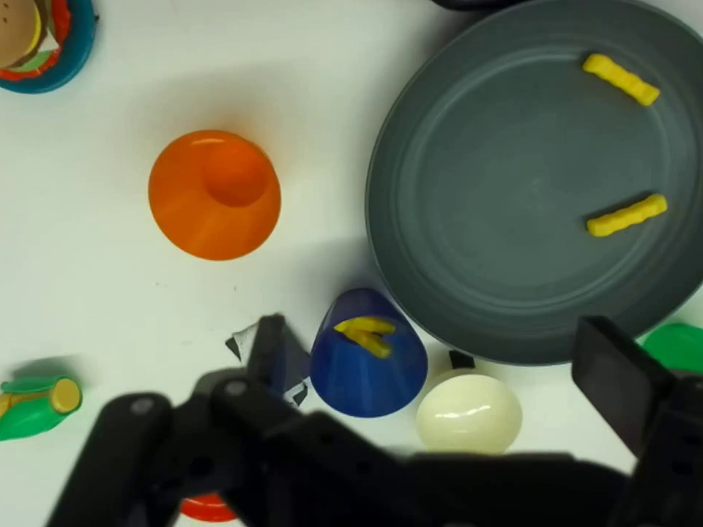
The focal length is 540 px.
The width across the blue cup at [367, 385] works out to 8.0 centimetres.
